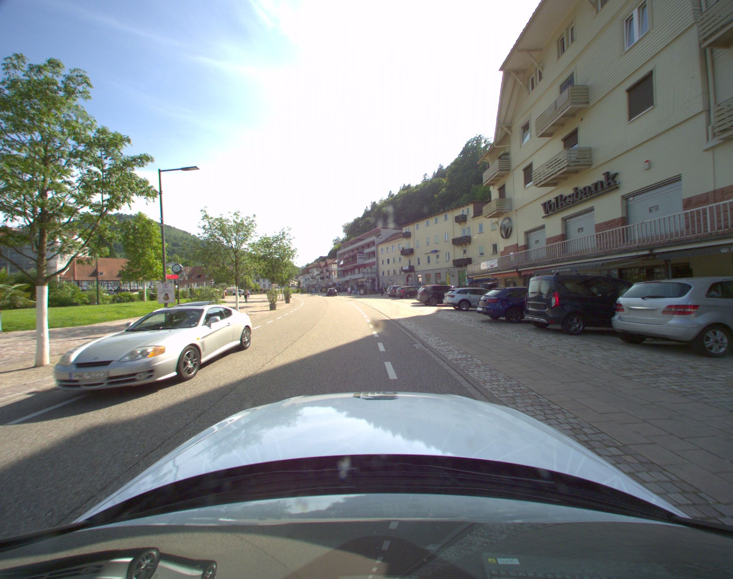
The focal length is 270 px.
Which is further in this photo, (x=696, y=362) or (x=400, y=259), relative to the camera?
(x=400, y=259)

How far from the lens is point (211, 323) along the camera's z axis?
19.6 feet

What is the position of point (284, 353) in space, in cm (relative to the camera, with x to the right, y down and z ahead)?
(-214, 158, 672)

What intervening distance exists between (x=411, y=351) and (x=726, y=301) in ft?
20.4

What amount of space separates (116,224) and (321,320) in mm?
8427

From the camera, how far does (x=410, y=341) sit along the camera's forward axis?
26.3ft

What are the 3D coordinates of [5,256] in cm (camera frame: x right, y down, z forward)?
(-830, -70, 622)

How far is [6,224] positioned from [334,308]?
59.0 feet

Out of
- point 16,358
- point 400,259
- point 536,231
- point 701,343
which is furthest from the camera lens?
point 400,259

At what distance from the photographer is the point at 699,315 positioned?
5318 millimetres

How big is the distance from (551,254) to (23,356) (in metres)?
21.1

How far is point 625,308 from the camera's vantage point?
6.51 m

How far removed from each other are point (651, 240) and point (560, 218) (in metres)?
8.45

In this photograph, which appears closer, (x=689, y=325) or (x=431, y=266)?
(x=689, y=325)

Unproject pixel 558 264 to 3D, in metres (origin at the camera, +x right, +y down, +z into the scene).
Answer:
(9.73, -1.19, 14.32)

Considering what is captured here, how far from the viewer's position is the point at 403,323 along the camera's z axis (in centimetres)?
1216

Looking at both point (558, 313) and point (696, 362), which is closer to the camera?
point (696, 362)

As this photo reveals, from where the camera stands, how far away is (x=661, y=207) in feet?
38.7

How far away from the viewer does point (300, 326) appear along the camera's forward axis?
11.8 m

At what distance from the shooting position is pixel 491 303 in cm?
1096

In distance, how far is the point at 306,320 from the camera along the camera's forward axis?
1409 centimetres

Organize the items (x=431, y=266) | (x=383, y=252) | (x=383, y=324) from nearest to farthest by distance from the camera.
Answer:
(x=383, y=324) < (x=431, y=266) < (x=383, y=252)

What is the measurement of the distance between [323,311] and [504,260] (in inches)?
534
